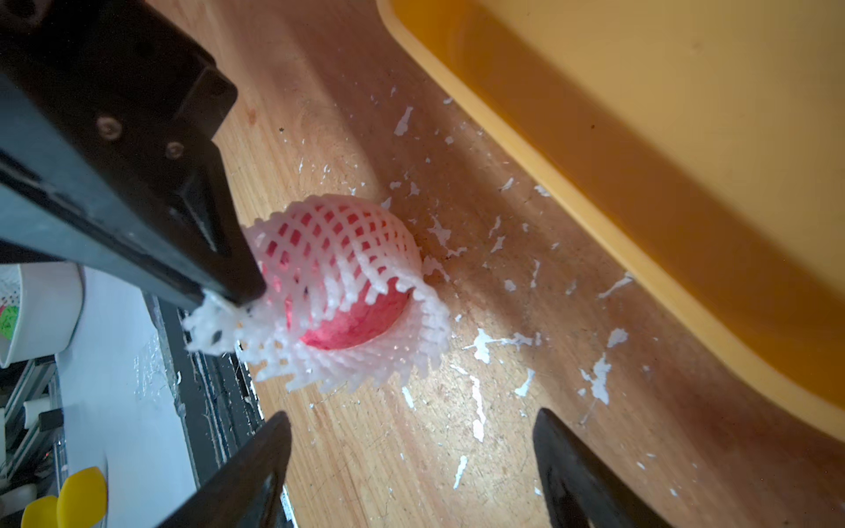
Question: What is the yellow tray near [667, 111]'s position relative to the fingertips, in the tool frame (cm)?
Answer: 11.0 cm to the right, then 8.4 cm up, then 8.0 cm forward.

